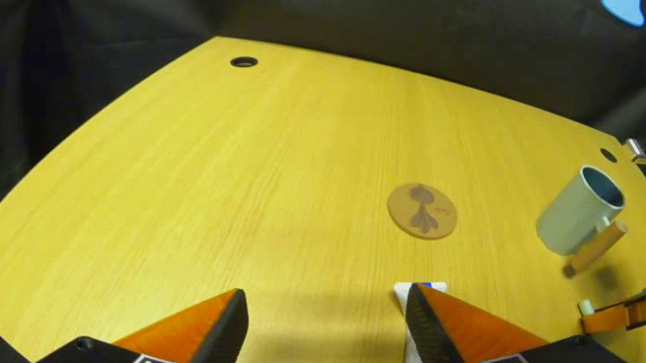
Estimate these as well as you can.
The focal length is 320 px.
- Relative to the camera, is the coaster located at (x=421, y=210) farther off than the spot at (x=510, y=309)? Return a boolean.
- True
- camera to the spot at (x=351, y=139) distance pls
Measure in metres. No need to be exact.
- Roughly 0.41 m from the viewpoint.
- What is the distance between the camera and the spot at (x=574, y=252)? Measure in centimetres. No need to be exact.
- Around 28 cm.
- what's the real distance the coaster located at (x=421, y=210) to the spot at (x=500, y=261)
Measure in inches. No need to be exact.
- They're about 4 in apart.
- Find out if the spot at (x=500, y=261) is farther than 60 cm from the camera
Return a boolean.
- False
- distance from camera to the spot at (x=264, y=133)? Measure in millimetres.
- 392 mm from the camera.
